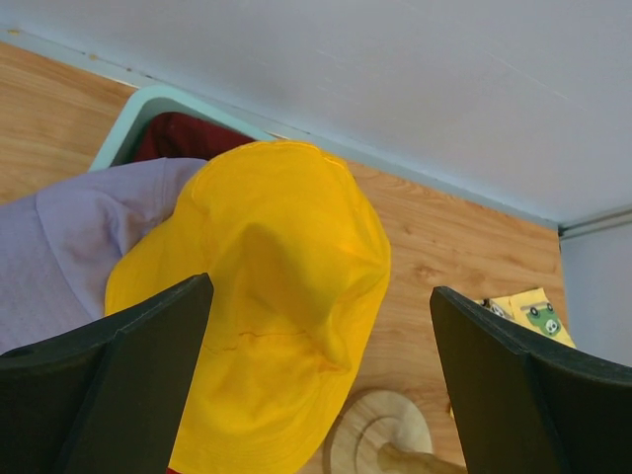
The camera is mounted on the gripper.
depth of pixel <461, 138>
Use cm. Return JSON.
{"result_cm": 58.0}
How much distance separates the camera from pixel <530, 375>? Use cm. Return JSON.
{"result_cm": 7.8}
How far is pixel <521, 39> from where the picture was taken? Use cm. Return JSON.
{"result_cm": 40.0}
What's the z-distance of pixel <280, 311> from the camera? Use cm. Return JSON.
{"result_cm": 19.7}
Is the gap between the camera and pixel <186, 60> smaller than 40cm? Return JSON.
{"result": false}
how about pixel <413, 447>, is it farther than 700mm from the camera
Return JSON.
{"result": false}
